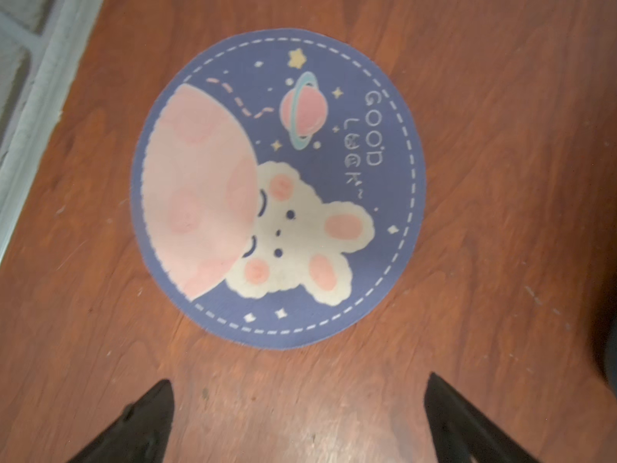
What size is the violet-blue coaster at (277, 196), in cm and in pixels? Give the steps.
Actual size ≈ 18.3 cm
Opposite edges: (229, 339), (327, 37)
Size in the image = √((327 - 229)² + (339 - 37)²) = 318 px
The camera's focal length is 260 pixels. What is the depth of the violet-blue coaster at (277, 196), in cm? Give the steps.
Distance = focal length × actual size / size in the image = 260 × 18.3 / 318 = 15.0 cm
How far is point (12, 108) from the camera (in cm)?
17.9
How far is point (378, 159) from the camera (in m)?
0.154
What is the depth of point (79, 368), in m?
0.171
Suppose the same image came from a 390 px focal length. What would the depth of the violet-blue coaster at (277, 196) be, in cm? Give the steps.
Distance = focal length × actual size / size in the image = 390 × 18.3 / 318 = 22.4 cm
